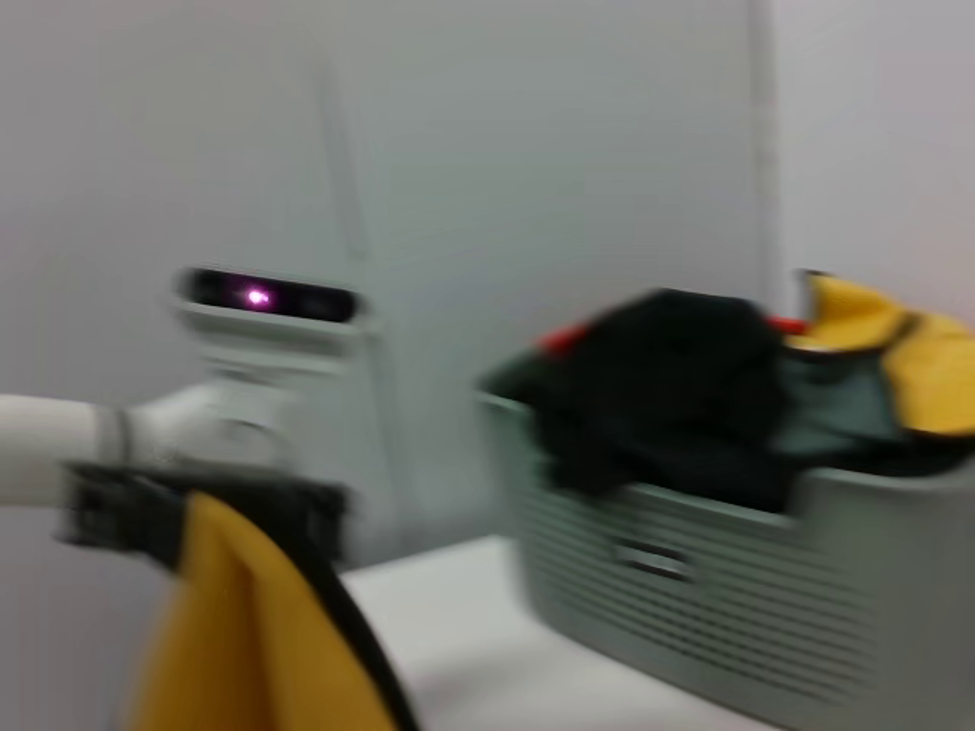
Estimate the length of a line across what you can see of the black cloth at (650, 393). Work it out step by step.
Actual span ≈ 18.6 cm
Edge pixels: (535, 383), (784, 406)
Span in pixels = √((784 - 535)² + (406 - 383)²) = 250 px
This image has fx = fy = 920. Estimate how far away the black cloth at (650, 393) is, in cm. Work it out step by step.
Depth = focal length · actual span / span in pixels = 920 · 18.6 / 250 = 68.4 cm
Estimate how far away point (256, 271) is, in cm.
79.8
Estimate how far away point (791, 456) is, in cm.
66.2
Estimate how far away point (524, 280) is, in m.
0.885
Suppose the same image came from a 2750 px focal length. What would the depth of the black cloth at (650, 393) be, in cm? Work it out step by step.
Depth = focal length · actual span / span in pixels = 2750 · 18.6 / 250 = 204.6 cm
